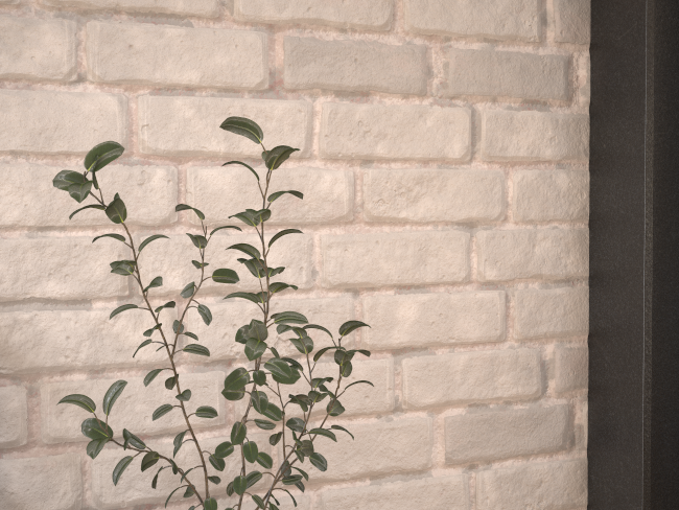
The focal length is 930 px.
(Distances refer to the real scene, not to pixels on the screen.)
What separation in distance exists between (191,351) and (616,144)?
595 millimetres

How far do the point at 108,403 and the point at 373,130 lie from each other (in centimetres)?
43

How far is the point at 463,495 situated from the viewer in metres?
1.10

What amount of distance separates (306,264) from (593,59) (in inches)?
17.7

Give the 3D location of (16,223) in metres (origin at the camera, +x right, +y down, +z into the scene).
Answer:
(-0.31, -0.03, 0.88)

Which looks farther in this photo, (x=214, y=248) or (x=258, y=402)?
(x=214, y=248)

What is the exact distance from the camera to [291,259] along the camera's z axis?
100 cm

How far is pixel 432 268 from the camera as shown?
1073 mm

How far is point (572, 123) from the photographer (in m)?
1.14

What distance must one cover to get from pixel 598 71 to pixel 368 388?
477 mm

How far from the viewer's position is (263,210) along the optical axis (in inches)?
27.5

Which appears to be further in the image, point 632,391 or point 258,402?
point 632,391

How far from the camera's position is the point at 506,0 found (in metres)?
1.09

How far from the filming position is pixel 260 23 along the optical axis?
972 millimetres

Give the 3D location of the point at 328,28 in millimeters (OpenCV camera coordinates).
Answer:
(-12, -247, 1005)

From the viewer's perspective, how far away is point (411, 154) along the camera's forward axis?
1053mm

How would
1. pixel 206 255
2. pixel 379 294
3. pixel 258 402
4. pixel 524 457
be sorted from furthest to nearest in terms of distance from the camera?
pixel 524 457 → pixel 379 294 → pixel 206 255 → pixel 258 402

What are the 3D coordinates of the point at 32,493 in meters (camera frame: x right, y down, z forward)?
(-0.30, 0.23, 0.90)

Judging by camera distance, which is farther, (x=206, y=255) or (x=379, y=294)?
(x=379, y=294)

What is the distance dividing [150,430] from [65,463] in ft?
0.29

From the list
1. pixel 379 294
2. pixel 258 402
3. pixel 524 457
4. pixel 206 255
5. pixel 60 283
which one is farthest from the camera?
pixel 524 457

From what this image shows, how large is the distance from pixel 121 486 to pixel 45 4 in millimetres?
485

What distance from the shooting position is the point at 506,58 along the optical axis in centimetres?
110
